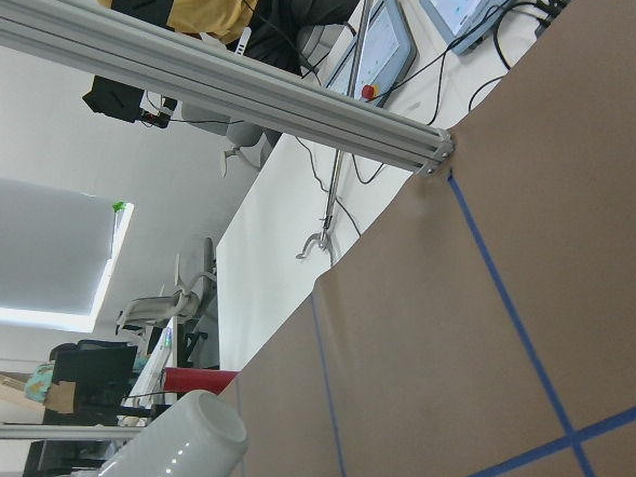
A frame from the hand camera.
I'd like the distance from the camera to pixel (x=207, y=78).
around 52.8 cm
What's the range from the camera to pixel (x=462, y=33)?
around 81.9 cm
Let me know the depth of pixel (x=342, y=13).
around 141.6 cm
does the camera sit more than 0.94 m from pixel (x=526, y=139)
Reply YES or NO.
NO
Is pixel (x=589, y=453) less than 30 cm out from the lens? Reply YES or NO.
NO
